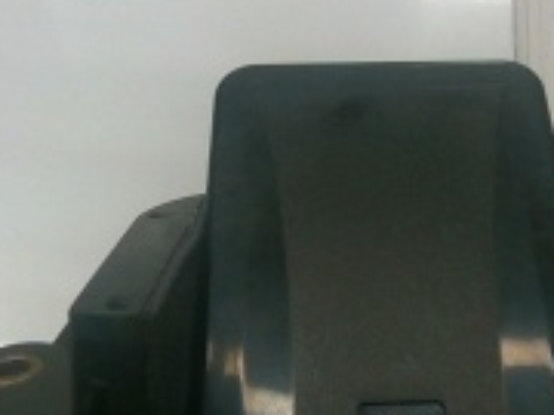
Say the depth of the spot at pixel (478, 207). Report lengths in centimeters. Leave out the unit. 8
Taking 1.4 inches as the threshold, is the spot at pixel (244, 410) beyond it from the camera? yes
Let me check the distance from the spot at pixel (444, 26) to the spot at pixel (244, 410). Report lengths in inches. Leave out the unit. 5
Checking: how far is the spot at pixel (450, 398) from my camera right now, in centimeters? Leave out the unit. 7
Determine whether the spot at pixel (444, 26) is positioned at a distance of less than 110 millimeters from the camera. no
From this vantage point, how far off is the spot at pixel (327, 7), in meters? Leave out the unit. 0.18
